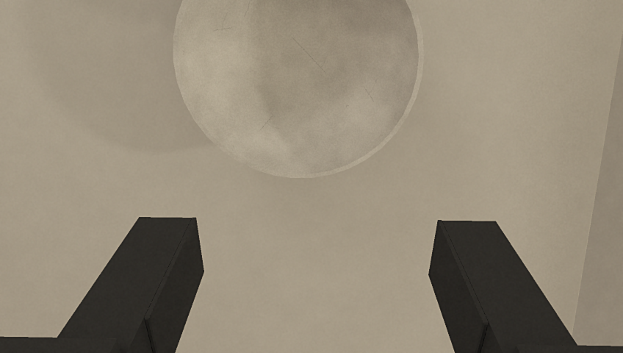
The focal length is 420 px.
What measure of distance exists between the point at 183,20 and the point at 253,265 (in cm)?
21.9

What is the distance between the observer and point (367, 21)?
0.869 feet

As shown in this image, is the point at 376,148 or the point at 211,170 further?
the point at 211,170

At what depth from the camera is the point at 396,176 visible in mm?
330

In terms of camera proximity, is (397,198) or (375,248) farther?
(375,248)

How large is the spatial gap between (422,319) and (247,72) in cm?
28.0

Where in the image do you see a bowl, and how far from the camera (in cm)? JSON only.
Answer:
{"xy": [298, 79], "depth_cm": 29.1}

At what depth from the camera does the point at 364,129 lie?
0.280 metres

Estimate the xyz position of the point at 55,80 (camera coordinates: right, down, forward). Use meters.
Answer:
(-0.181, -0.068, 0.299)

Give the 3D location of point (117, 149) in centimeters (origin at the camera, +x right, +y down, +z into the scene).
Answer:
(-14.9, -2.1, 32.4)

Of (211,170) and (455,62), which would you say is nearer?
(455,62)

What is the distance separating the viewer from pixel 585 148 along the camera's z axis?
31.6 centimetres

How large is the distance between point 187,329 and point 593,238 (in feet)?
2.878

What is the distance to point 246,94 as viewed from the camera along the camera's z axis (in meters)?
0.290

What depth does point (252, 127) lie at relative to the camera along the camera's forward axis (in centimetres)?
28.8

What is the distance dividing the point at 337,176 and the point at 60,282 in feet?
0.909

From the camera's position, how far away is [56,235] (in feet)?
1.197

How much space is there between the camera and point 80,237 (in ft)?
1.199
